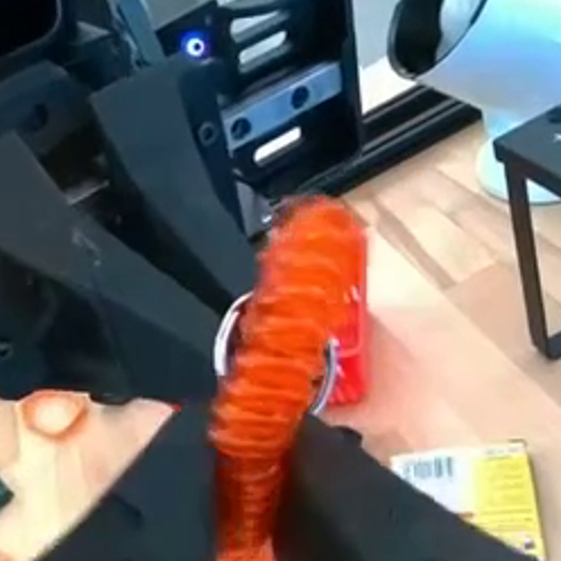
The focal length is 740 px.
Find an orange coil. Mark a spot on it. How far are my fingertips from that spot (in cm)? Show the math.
Where the fingertips would meet: pixel (249, 434), depth ≈ 10.9 cm
Orange coil: pixel (295, 315), depth ≈ 8.8 cm
Ahead = object depth - fingertip depth = 8.8 - 10.9 = -2.1 cm
Right of the fingertips ≈ 0.3 cm
Down from the fingertips ≈ -1.8 cm
Straight-line distance = sqrt(ahead^2 + right^2 + down^2) = sqrt((-2.1)^2 + 0.3^2 + (-1.8)^2) = 2.8 cm
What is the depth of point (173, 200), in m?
0.147
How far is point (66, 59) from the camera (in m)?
0.181
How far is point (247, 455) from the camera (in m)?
0.090
